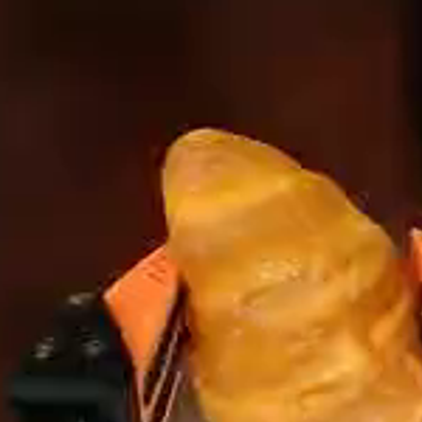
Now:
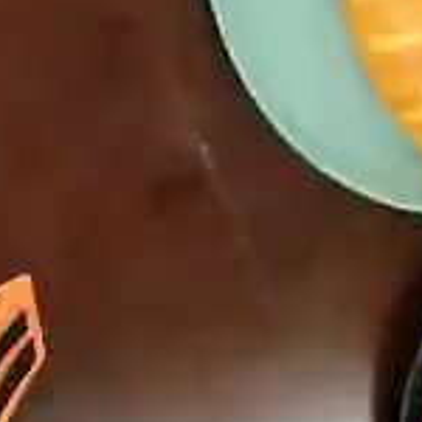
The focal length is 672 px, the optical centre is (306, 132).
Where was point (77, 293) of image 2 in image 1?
out of view
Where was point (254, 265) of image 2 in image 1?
out of view
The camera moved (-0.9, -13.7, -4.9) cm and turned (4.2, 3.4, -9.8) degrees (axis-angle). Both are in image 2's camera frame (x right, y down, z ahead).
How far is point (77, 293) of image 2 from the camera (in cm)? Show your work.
In image 1: out of view, so can't triangulate
Depth by eye ~ 29.5 cm
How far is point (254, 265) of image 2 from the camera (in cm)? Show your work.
In image 1: out of view, so can't triangulate
Depth by eye ~ 31.5 cm
